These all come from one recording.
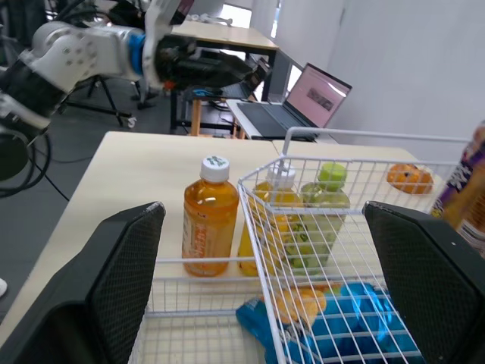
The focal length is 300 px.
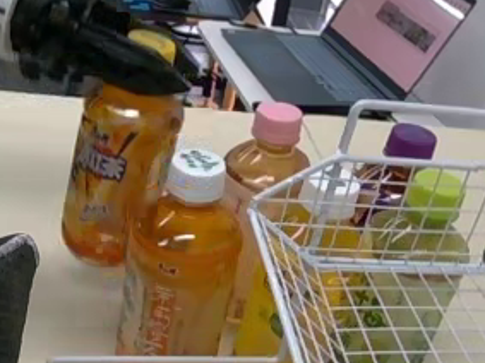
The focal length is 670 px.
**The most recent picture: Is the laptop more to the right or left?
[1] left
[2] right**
2

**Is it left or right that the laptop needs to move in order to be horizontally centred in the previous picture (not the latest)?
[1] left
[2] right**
1

